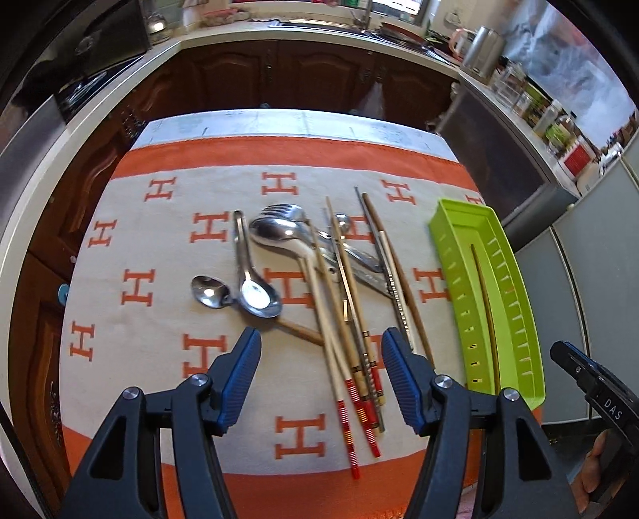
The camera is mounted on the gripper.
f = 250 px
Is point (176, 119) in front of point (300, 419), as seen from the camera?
no
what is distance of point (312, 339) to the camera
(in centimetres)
22.5 centimetres
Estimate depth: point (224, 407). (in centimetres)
6.6 centimetres
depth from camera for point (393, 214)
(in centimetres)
31.4 centimetres
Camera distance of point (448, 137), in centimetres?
81.1 centimetres
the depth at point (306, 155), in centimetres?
34.1 centimetres
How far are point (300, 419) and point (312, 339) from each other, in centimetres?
7.8 centimetres
